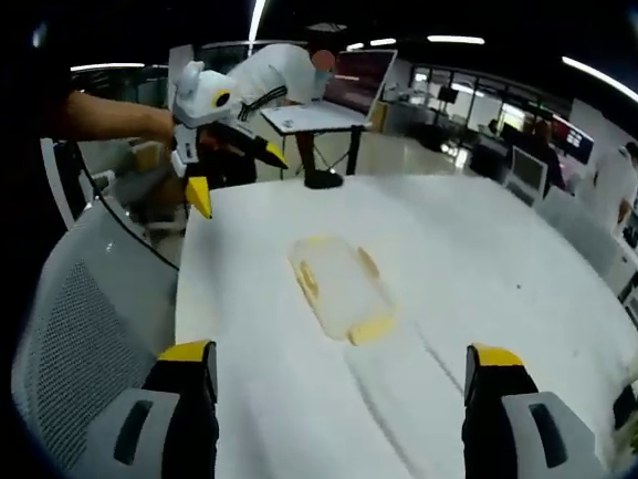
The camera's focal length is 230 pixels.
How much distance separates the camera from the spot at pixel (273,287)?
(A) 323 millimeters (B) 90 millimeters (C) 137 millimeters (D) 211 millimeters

(A) 323 millimeters

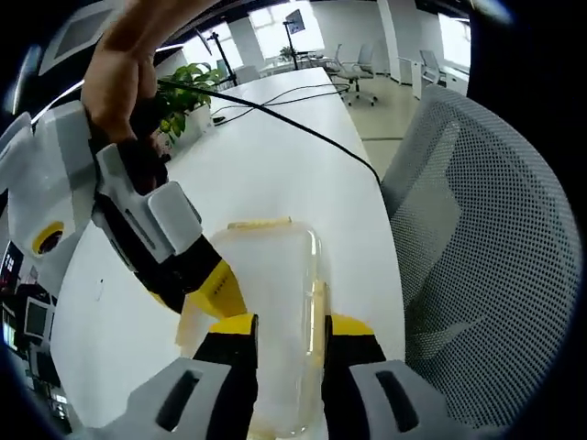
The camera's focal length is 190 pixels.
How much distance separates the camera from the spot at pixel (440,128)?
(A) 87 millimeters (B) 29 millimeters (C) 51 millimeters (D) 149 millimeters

(D) 149 millimeters

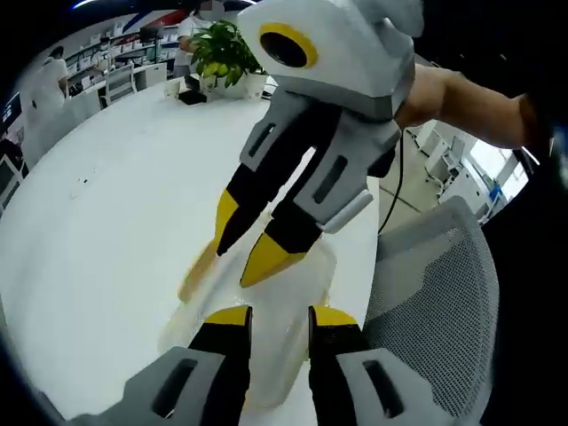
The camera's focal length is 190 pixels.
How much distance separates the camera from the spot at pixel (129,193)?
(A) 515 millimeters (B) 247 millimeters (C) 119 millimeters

(B) 247 millimeters

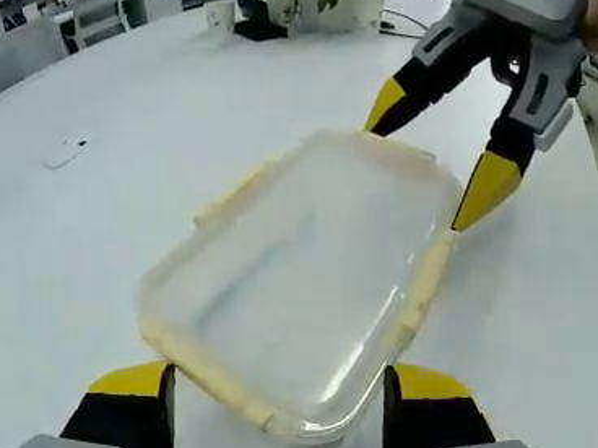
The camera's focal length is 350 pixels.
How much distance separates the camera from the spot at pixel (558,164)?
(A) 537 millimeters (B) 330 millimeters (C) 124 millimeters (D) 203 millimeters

(B) 330 millimeters

